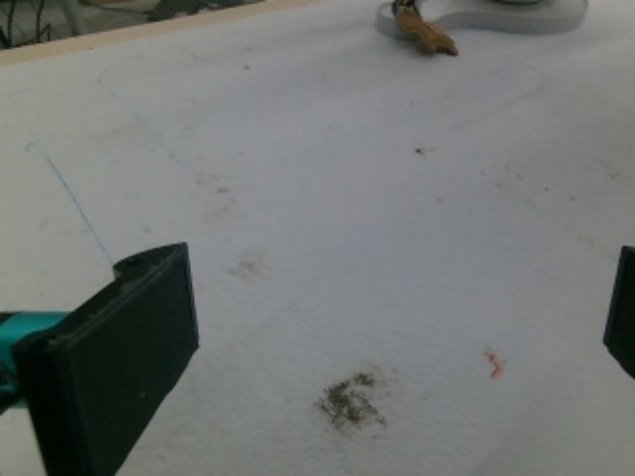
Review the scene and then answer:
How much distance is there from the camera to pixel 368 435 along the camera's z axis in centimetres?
14.1

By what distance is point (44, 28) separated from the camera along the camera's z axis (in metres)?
1.86

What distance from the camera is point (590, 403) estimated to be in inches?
5.72

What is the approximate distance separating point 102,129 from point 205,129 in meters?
0.06

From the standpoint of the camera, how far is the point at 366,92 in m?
0.30

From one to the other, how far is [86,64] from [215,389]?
0.28 metres

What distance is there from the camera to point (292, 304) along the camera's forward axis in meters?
0.18

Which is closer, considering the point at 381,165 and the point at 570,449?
the point at 570,449

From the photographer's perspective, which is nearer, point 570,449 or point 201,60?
point 570,449

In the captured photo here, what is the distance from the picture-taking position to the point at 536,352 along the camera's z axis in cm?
16.0

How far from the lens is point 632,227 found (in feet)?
0.68

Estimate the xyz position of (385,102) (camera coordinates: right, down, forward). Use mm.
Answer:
(48, -95, 296)

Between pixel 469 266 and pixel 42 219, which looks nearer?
pixel 469 266

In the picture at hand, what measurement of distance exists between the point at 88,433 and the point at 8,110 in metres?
0.29

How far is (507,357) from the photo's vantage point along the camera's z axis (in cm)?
15.9

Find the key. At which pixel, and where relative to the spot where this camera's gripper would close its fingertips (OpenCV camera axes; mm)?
[427,38], offset (71, -172, 234)

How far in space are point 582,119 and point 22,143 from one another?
353 mm

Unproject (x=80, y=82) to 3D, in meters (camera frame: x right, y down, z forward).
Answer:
(-0.162, -0.107, 0.311)
